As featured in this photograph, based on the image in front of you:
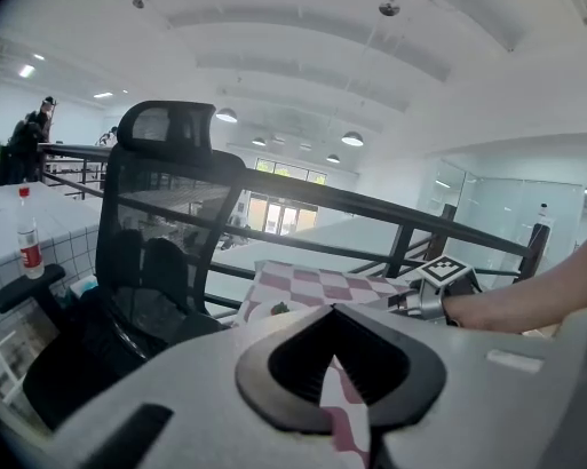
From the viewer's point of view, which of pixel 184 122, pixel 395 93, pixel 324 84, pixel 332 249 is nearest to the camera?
pixel 184 122

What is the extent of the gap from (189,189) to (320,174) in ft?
19.448

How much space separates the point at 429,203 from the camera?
9.720ft

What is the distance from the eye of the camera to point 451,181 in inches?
117.01

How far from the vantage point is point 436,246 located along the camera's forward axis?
220.8 cm

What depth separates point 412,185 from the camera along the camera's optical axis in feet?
10.196

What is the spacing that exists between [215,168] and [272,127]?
563.7 cm

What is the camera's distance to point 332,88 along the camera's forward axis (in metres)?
3.257

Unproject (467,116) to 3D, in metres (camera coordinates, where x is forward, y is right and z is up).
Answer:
(1.471, 2.560, 1.827)

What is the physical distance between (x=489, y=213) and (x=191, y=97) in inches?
306.43

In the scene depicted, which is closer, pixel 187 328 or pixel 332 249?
pixel 187 328

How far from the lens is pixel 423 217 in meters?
0.626

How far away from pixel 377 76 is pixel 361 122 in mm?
1720

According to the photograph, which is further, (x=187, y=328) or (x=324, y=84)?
(x=324, y=84)

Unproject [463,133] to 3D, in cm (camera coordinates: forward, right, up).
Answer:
(160.2, 252.9, 156.1)

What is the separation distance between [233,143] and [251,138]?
0.683 metres

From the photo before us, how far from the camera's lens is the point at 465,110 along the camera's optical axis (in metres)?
1.489

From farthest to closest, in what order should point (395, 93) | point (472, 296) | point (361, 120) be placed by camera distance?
point (361, 120), point (395, 93), point (472, 296)

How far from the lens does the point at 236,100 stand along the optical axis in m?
4.356

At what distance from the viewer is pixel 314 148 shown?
17.759 feet

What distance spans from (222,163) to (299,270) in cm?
41.9

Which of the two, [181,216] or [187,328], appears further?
[181,216]

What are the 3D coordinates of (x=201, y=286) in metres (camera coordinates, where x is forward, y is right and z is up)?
(0.497, -0.274, -0.154)
